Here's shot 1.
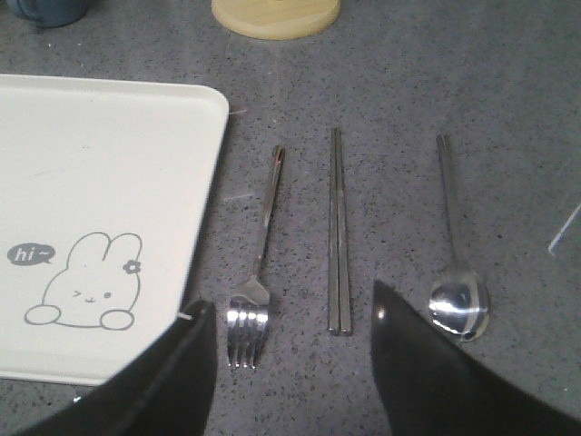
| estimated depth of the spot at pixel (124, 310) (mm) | 280 |
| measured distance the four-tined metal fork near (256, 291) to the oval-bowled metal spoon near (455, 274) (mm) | 132 |
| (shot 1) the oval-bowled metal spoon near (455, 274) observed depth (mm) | 296 |
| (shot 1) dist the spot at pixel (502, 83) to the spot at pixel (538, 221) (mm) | 167 |
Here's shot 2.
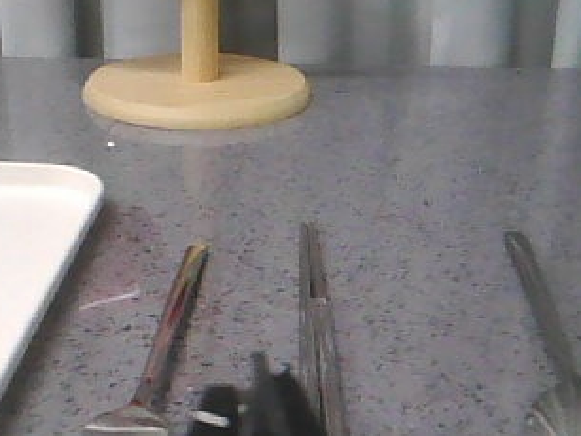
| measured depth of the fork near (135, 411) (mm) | 278 |
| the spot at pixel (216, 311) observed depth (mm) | 347 |
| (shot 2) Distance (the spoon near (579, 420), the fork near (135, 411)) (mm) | 132 |
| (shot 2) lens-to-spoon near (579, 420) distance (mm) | 283 |
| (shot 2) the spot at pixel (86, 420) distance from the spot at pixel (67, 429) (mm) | 7 |
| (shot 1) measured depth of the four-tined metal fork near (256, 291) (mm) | 284 |
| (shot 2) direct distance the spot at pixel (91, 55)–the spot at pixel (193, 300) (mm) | 413 |
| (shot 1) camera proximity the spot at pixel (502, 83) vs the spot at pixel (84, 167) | spot at pixel (84, 167) |
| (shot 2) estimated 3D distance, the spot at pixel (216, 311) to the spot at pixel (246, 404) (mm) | 241 |
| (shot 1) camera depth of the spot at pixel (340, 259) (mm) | 304 |
